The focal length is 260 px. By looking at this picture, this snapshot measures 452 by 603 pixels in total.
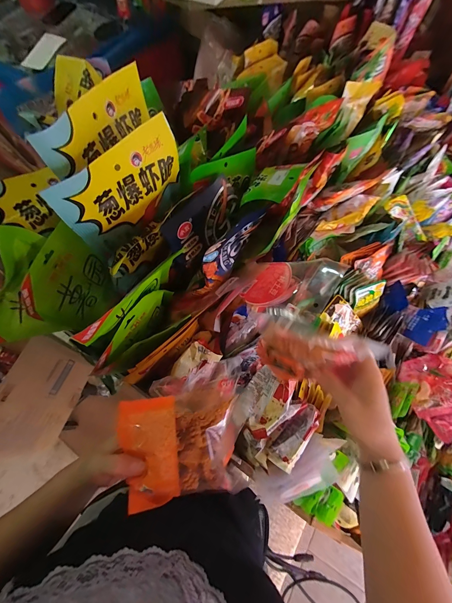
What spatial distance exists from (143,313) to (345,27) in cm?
107.1

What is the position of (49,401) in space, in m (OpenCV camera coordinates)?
(-0.524, 0.296, 0.772)

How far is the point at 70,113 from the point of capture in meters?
0.281

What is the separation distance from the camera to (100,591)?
0.671ft

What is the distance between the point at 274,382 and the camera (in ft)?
1.382

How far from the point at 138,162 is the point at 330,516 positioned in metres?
0.634

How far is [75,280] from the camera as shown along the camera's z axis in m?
0.394

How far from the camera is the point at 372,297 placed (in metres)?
0.672

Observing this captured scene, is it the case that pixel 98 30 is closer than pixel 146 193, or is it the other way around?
pixel 146 193

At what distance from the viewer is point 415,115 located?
879 millimetres

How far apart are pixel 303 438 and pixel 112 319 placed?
1.112ft

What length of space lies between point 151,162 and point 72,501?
0.418m

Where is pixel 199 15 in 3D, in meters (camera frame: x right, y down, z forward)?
(-0.112, -1.232, 1.104)

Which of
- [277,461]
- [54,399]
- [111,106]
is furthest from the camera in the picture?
[54,399]

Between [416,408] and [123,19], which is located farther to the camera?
[123,19]

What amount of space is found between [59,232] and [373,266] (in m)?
0.730

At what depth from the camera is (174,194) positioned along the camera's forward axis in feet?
1.338

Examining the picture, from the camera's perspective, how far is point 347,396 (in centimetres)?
29.5

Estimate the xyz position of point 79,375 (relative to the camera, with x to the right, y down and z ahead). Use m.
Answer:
(-0.486, 0.244, 0.857)

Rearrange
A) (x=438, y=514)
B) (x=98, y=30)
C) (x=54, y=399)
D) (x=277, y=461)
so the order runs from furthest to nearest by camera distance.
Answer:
1. (x=98, y=30)
2. (x=54, y=399)
3. (x=438, y=514)
4. (x=277, y=461)

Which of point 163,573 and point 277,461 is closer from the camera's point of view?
point 163,573

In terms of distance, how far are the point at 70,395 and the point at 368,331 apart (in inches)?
37.12

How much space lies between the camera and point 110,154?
0.294m
